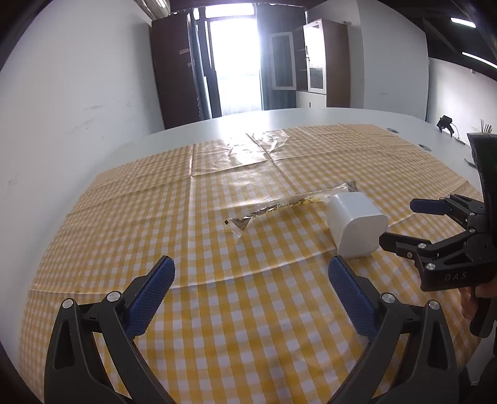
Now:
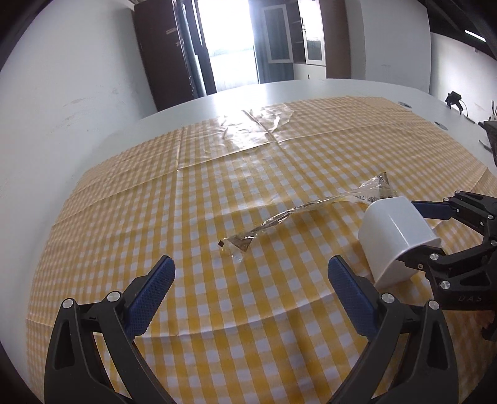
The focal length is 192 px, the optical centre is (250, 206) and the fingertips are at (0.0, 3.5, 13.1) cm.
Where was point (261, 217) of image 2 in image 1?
[256, 208]
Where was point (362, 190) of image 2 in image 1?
[331, 191]
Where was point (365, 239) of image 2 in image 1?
[330, 222]
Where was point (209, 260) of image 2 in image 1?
[215, 236]
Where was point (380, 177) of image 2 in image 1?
[349, 184]
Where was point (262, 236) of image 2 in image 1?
[256, 222]
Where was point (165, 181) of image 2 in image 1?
[180, 184]
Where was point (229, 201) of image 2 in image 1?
[232, 199]
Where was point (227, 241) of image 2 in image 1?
[231, 221]
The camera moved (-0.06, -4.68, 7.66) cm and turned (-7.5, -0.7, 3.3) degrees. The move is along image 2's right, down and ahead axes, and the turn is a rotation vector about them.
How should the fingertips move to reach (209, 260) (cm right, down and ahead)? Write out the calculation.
In image 1: (215, 236)
Lens distortion: small
Without the rotation = (215, 236) rotated by (7.5, 0.7, -3.3) degrees = (219, 212)
Disparity in y = 212 - 260 = -48 px
Pixels from centre = 212 - 206 = 6 px
Depth = (focal length * move down - pixels from centre * move ahead) / disparity = (192 * (-4.68) - 6 * 7.66) / (-48) = (-898.56 - 45.96) / (-48) = -944.52 / (-48) = 19.7 cm
Right of the camera: about -4.5 cm
Down from the camera: about 5.8 cm
Offset = (right, down, depth) - fingertips = (-4.5, 5.8, 19.7) - (0.0, 3.5, 13.1) = (-4.5, 2.3, 6.6) cm
Between the fingers? no
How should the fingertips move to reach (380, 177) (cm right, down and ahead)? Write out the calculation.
In image 1: (349, 184)
Lens distortion: too large to triangulate
Depth by eye: about 20.4 cm
Right of the camera: about 16.8 cm
Down from the camera: about -3.6 cm
Offset = (right, down, depth) - fingertips = (16.8, -3.6, 20.4) - (0.0, 3.5, 13.1) = (16.8, -7.1, 7.3) cm
Between the fingers? no
